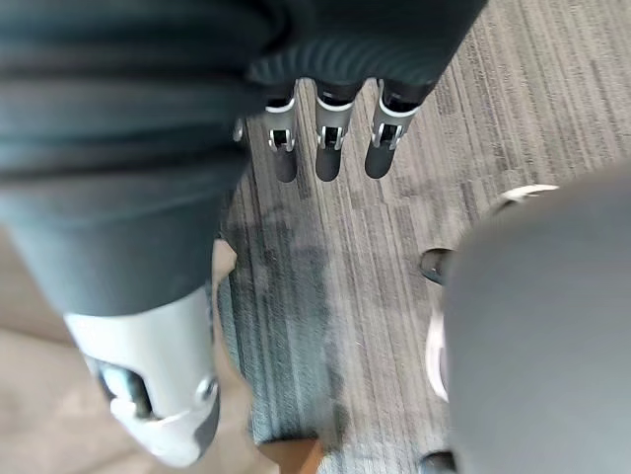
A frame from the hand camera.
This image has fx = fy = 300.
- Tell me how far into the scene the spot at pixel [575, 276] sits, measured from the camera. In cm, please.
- Roughly 10.4 centimetres.
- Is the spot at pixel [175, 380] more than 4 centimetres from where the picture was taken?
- yes
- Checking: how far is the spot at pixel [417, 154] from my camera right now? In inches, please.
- It's 24.0 inches away.
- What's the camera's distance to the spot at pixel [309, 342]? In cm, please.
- It's 65.1 centimetres away.
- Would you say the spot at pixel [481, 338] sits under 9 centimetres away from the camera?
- no
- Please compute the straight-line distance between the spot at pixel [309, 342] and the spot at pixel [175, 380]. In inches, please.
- About 23.9 inches, straight-line.
